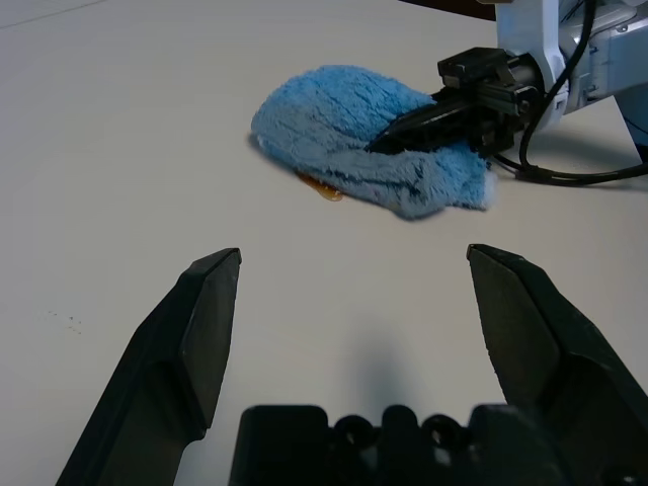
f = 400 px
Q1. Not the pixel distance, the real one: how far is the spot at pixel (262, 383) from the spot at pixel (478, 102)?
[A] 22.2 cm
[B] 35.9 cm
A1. A

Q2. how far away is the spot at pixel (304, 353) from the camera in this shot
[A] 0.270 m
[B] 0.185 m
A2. B

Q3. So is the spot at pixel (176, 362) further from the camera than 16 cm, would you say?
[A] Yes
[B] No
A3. B

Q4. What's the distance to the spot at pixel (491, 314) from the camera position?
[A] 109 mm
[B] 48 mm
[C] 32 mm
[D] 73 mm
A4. A

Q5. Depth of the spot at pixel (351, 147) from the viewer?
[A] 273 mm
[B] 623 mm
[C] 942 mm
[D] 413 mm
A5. A

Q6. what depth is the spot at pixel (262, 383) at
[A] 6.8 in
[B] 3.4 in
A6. A

